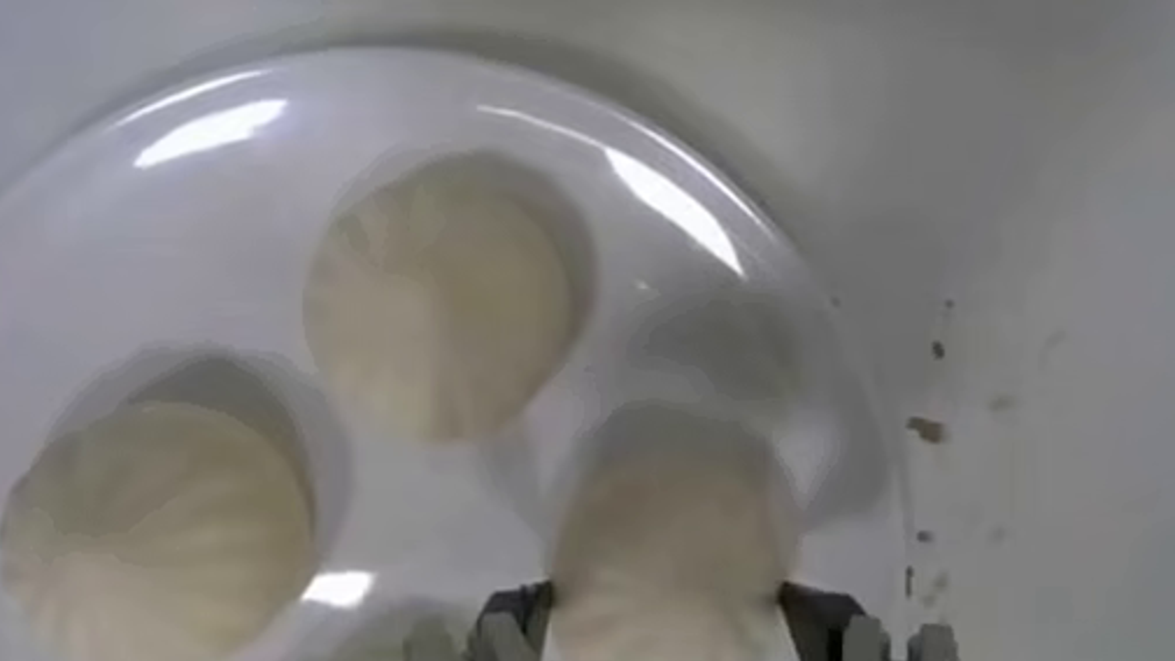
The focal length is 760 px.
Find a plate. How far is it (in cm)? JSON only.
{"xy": [110, 292], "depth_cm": 22.5}
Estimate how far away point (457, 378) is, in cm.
24.1
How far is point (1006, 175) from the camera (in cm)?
28.0
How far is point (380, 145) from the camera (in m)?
0.23
